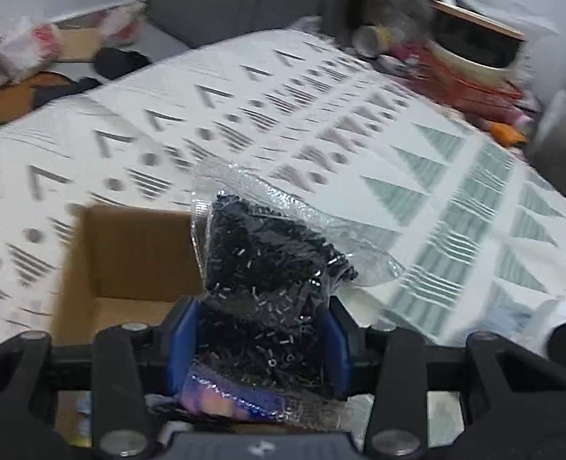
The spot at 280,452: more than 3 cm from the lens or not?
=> yes
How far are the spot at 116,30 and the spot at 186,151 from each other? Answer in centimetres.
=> 115.1 cm
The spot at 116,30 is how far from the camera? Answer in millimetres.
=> 1366 mm
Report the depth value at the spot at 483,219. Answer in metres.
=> 0.521 m
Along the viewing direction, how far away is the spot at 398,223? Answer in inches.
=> 19.0 in
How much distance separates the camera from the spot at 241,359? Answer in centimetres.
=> 14.1 cm
